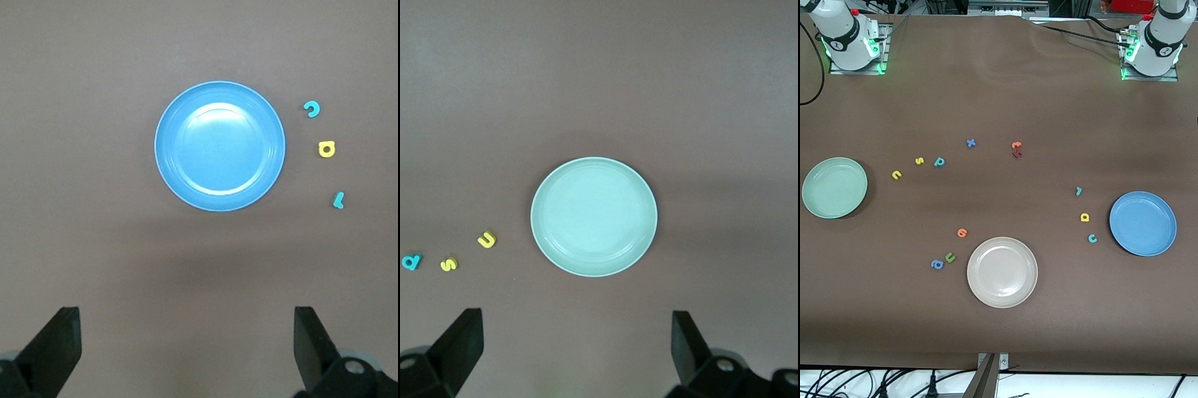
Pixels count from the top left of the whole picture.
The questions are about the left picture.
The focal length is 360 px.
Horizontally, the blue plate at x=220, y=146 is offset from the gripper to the right.
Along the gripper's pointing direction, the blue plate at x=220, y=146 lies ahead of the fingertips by 407 mm.
